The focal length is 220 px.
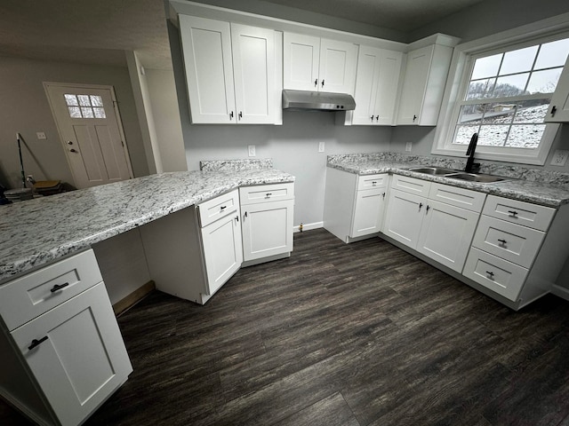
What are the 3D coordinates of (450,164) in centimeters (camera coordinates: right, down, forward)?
(190, -56, 247)

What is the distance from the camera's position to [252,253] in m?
2.17

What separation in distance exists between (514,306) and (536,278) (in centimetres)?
27

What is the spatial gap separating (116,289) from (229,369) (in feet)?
3.38

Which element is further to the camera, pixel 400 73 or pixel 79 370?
pixel 400 73

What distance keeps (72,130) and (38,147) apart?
0.62m

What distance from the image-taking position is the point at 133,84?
3285 mm

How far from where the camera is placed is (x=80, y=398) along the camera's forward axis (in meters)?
0.95

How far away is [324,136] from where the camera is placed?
2746 mm

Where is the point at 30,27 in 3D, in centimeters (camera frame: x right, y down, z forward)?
(-296, -216, 251)

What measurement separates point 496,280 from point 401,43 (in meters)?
2.71

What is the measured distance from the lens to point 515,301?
1647mm

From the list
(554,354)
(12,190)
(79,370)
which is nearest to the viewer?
(79,370)

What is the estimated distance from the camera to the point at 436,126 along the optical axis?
2.56 meters

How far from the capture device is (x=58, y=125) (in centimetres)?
392

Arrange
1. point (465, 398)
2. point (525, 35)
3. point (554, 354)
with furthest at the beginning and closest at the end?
1. point (525, 35)
2. point (554, 354)
3. point (465, 398)

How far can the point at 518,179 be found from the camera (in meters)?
1.95

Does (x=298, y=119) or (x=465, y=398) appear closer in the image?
(x=465, y=398)

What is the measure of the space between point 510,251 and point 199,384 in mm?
2319

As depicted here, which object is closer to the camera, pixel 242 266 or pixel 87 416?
pixel 87 416

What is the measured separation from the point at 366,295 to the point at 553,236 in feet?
4.41

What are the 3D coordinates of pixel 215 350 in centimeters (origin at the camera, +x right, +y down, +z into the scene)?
(-45, 89, 140)

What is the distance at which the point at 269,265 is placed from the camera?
228 centimetres
